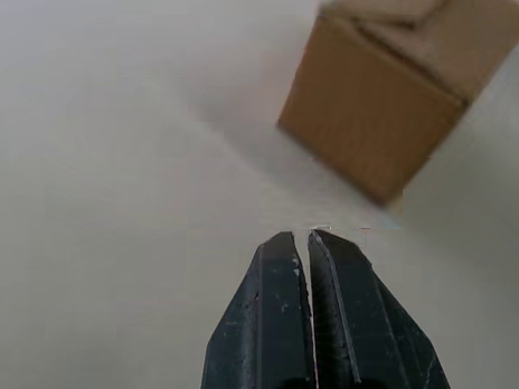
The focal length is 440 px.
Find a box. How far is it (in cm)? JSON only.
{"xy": [402, 51], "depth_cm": 16.5}
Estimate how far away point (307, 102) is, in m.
0.195
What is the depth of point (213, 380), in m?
0.061
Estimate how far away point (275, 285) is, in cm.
7.1
